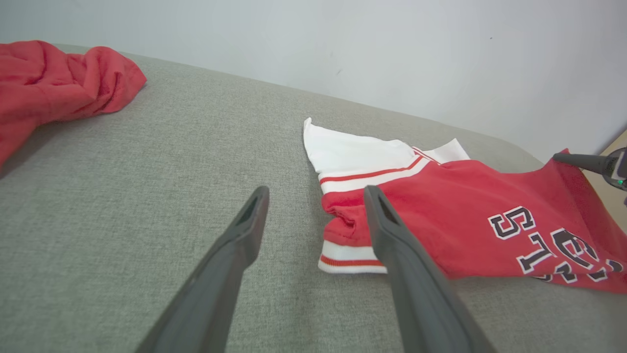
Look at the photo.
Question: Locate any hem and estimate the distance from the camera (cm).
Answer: (348, 255), 13.6 cm

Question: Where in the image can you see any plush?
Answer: Can't see any plush

